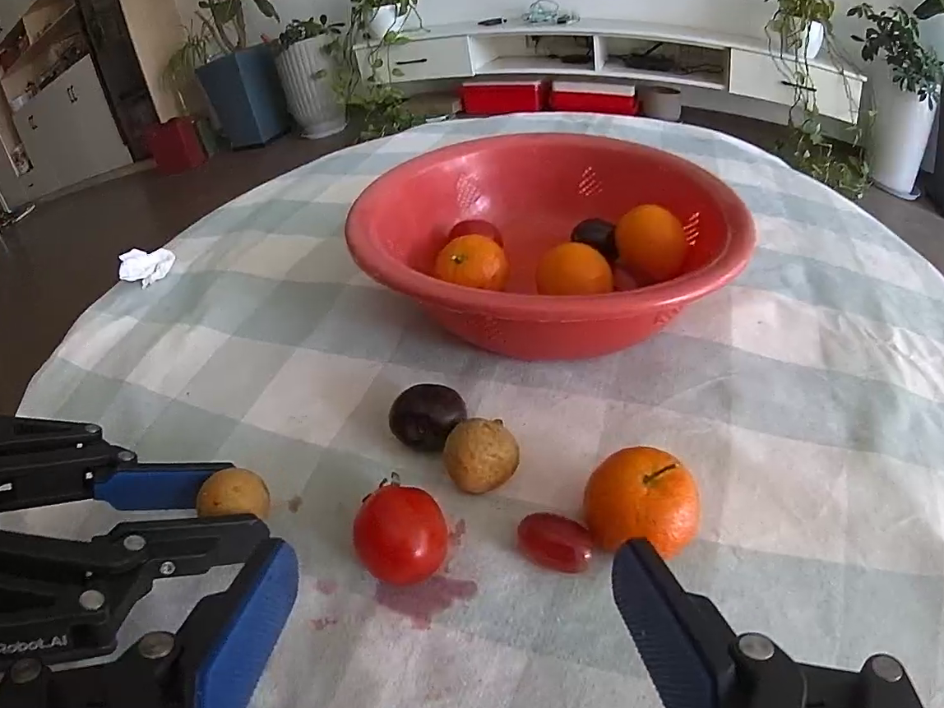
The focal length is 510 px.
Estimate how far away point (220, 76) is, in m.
1.881
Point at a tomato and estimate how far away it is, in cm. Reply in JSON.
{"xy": [400, 531], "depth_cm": 15.3}
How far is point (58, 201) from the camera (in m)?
2.974
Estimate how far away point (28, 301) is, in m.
1.735
